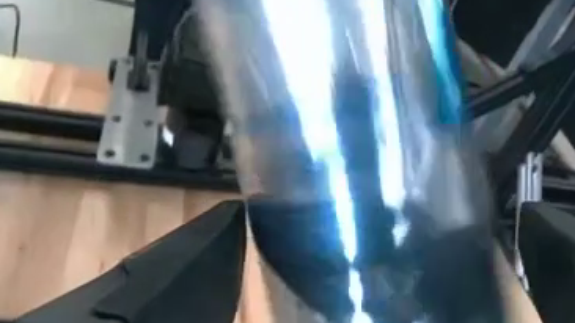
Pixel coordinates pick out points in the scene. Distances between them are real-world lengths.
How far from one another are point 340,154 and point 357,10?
1.02 inches

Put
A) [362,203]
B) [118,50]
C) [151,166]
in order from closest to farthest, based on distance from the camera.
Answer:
[362,203], [151,166], [118,50]

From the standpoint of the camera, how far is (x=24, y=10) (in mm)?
2280

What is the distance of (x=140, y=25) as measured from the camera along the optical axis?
64.3 cm

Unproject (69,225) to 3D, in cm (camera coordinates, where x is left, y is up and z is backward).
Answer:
(17.8, -5.2, -44.3)

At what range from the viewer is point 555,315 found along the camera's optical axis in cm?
8.8

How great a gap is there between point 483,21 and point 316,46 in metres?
3.114

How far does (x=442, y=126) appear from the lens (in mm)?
93

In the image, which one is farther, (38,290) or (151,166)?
(151,166)

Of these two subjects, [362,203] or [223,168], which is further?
[223,168]

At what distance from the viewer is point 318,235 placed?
0.095 meters

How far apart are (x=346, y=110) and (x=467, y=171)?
0.027 metres

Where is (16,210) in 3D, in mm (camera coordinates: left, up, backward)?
(219, -40, -440)

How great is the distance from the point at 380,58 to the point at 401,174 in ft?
0.070

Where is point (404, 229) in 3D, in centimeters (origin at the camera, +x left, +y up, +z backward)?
(-2.2, -1.2, -9.2)

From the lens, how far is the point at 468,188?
0.095 metres

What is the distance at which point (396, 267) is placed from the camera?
9.3 centimetres

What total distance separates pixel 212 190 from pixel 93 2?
90.93 inches

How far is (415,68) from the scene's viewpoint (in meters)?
0.090

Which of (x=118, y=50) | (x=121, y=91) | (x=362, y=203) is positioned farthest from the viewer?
(x=118, y=50)

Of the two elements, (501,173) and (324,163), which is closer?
(324,163)

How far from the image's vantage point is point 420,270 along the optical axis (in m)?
0.093
